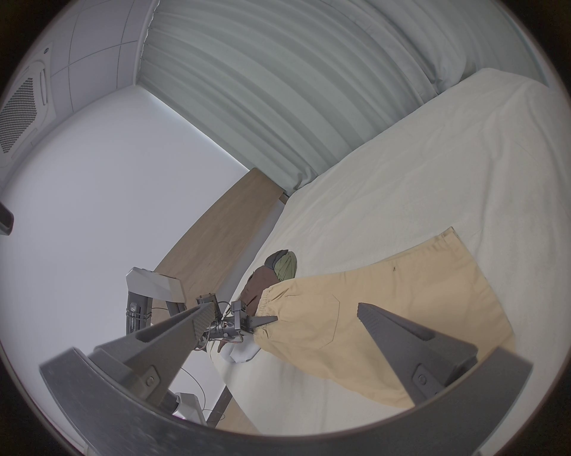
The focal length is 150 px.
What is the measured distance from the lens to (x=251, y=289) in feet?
2.08

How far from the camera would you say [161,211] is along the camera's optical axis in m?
0.92

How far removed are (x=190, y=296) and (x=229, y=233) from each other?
0.51 m

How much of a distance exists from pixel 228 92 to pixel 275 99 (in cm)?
43.2

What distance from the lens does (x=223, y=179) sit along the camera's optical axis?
1305 mm

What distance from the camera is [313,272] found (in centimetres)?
49.3

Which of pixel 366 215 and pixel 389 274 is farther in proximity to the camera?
pixel 366 215

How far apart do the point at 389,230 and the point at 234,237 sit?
99.5cm

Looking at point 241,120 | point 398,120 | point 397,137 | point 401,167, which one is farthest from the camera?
point 241,120

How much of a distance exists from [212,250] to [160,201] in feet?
1.80

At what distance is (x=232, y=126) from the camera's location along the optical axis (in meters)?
1.19

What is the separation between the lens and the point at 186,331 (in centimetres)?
5.9

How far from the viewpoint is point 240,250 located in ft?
3.60

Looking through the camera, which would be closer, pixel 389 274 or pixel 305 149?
pixel 389 274

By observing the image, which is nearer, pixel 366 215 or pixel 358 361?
pixel 358 361

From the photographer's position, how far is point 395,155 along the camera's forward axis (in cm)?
53.3

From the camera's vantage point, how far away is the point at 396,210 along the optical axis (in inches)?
14.43

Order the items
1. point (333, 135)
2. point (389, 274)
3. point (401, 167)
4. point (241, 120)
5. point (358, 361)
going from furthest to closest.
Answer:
point (241, 120) → point (333, 135) → point (401, 167) → point (389, 274) → point (358, 361)

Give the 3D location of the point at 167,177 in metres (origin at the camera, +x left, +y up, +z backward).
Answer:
(0.941, 0.412, -1.021)

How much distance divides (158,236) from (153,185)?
42.1 cm

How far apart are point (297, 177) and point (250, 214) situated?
21.35 inches

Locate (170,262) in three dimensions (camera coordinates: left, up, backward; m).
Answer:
(0.712, -0.210, -0.815)

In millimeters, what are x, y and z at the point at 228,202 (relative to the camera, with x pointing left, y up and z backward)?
(452, 211, -1185)
